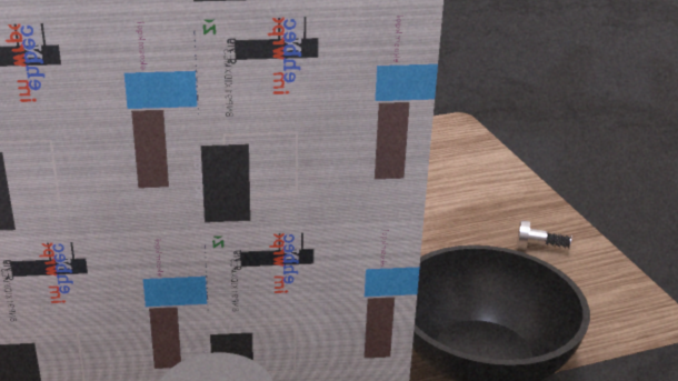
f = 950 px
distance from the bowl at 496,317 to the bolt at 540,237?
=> distance from the bowl at 496,317 to the bolt at 540,237 is roughly 70 millimeters
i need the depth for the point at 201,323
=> The point at 201,323 appears at a camera distance of 347 millimeters.
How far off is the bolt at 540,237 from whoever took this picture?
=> The picture puts the bolt at 540,237 at a depth of 503 millimeters.
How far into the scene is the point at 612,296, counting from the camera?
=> Along the camera's viewing axis, the point at 612,296 is 479 millimeters out.
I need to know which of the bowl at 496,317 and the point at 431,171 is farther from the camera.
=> For the bowl at 496,317 versus the point at 431,171, the deeper object is the point at 431,171.
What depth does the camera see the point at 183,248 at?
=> The distance from the camera to the point at 183,248 comes out to 329 millimeters.
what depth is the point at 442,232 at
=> The camera is separated from the point at 442,232 by 522 millimeters.
